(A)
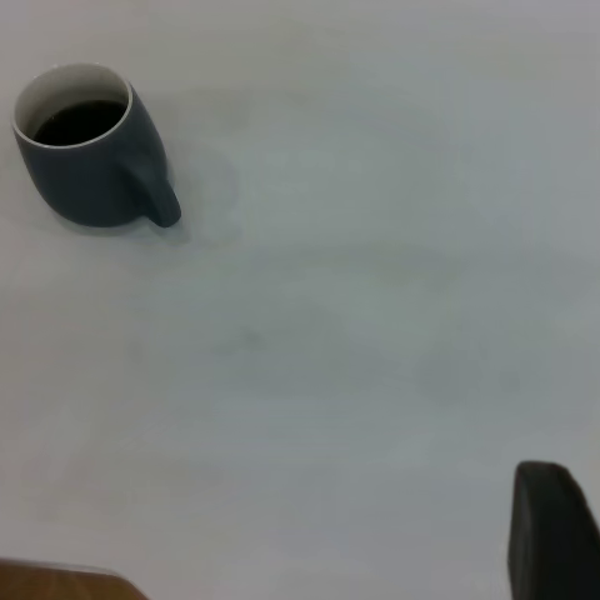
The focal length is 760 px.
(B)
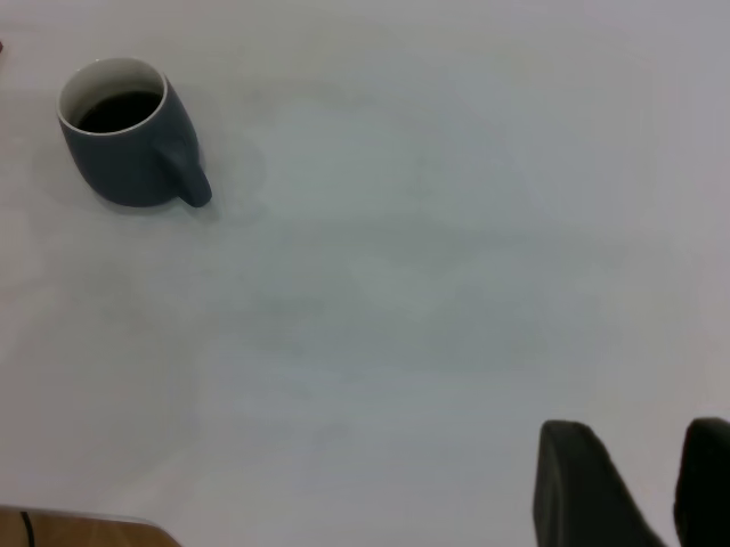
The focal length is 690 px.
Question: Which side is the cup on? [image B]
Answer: left

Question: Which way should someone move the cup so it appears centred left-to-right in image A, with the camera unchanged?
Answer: right

